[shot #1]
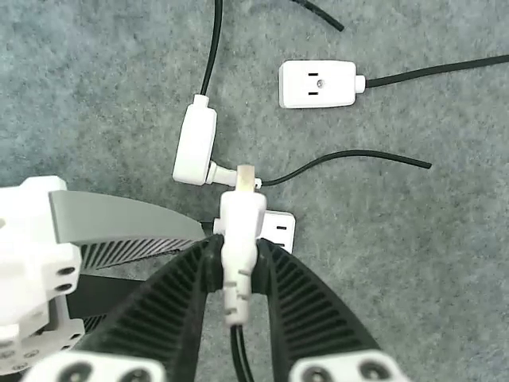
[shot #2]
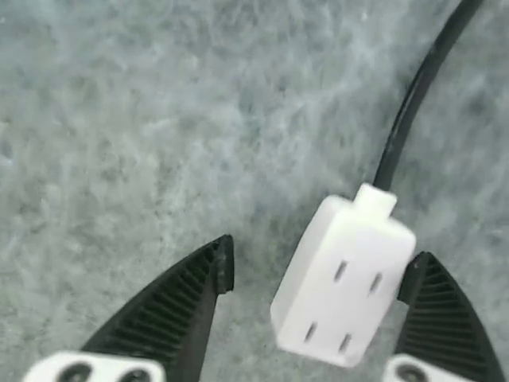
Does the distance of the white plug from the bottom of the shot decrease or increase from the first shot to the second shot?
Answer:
decrease
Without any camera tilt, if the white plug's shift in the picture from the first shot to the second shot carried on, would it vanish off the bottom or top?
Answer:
bottom
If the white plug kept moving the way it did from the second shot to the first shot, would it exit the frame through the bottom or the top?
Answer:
the top
